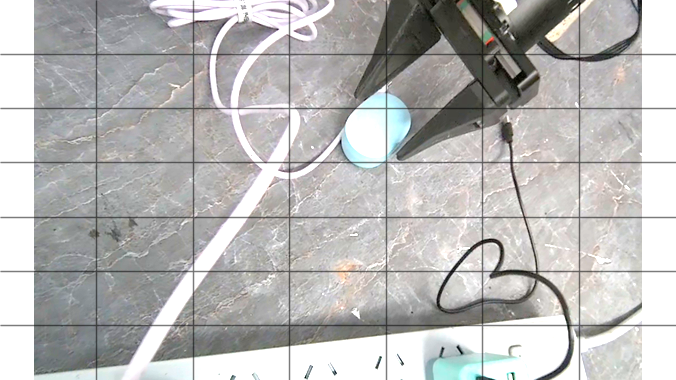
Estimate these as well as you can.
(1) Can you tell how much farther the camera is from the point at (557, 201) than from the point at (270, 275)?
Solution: ~6.7 centimetres
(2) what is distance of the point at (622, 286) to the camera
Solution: ~31.0 centimetres
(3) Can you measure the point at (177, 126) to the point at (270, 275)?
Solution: ~12.1 centimetres
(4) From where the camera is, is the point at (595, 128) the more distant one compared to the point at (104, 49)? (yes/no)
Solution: yes
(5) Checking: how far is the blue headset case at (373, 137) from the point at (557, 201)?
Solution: ~18.3 centimetres
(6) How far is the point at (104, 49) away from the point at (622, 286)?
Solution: ~45.3 centimetres
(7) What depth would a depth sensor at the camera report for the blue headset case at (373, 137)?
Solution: ~28.9 centimetres
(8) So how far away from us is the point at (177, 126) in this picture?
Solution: ~28.8 centimetres
